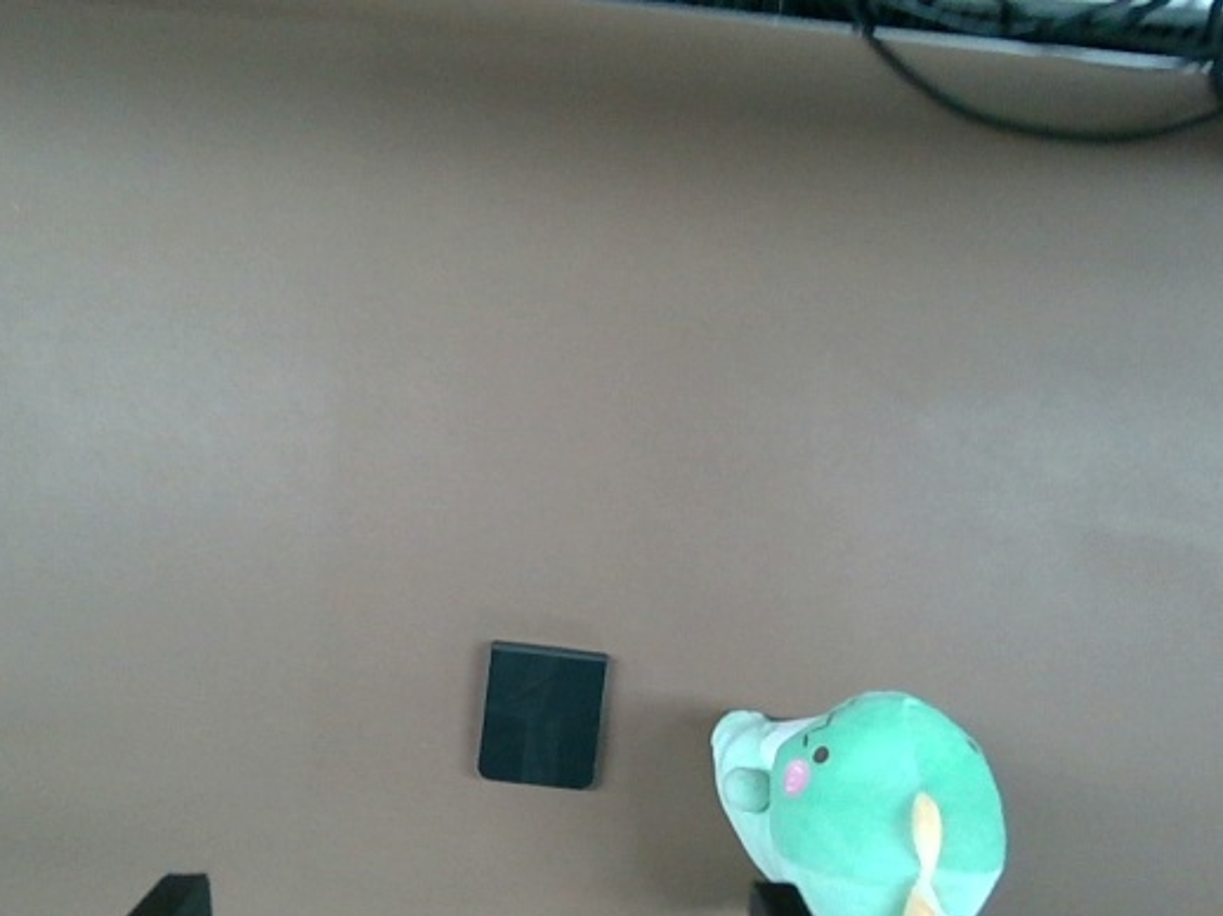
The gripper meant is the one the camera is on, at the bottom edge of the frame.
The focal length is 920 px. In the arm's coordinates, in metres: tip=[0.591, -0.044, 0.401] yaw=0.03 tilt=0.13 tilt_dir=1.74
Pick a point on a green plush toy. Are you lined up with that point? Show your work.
Green plush toy: at (870, 827)
Going straight down, the gripper lands at: (537, 673)
Gap right in the picture ≈ 0.147 m
Gap up in the picture ≈ -0.051 m
Picture right, in the arm's axes = (cos(yaw), sin(yaw)) = (cos(0.03), sin(0.03)) = (1.000, 0.030)
Picture up, in the arm's axes = (-sin(yaw), cos(yaw)) = (-0.030, 1.000)
Move = gap right × picture right + gap up × picture up = 0.147 × (1.000, 0.030) + (-0.051) × (-0.030, 1.000) = (0.149, -0.047) m
Target = tip + move = (0.591, -0.044) + (0.149, -0.047) = (0.740, -0.091) m
Length of the move = √(0.149² + (-0.047)²) = 0.156 m
Lined up (within 0.02 m)? 0.156 ≥ 0.02, so no
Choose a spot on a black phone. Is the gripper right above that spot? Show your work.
Black phone: at (544, 714)
Going straight down, the gripper lands at: (537, 673)
Gap right in the picture ≈ 0.003 m
Gap up in the picture ≈ -0.025 m
Picture right, in the arm's axes = (cos(yaw), sin(yaw)) = (cos(0.03), sin(0.03)) = (1.000, 0.030)
Picture up, in the arm's axes = (-sin(yaw), cos(yaw)) = (-0.030, 1.000)
Move = gap right × picture right + gap up × picture up = 0.003 × (1.000, 0.030) + (-0.025) × (-0.030, 1.000) = (0.004, -0.025) m
Target = tip + move = (0.591, -0.044) + (0.004, -0.025) = (0.595, -0.069) m
Length of the move = √(0.004² + (-0.025)²) = 0.025 m
Lined up (within 0.02 m)? 0.025 ≥ 0.02, so no
